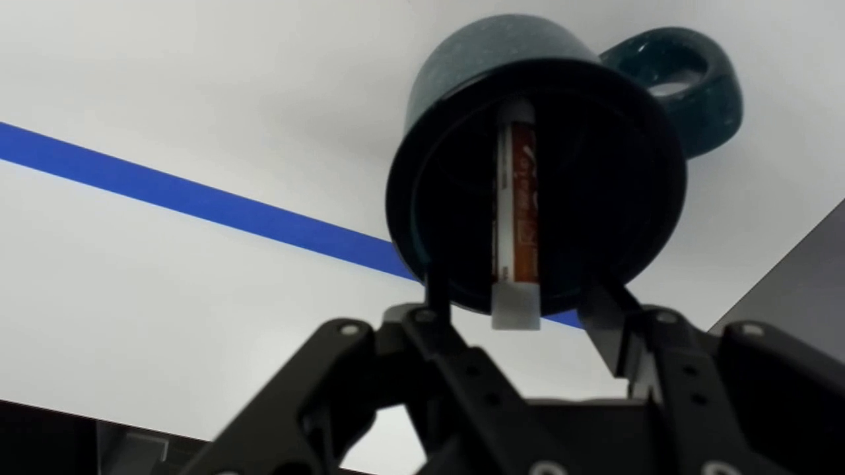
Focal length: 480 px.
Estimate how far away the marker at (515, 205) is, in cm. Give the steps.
True size ≈ 8.9 cm
Endpoints: (515, 105), (515, 330)
Size in the image = 330 - 105 = 225 px
Distance = focal length × true size / size in the image = 480 × 8.9 / 225 = 19.0 cm
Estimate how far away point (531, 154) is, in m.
0.192
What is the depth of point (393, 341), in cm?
12.2
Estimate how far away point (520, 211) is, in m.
0.186
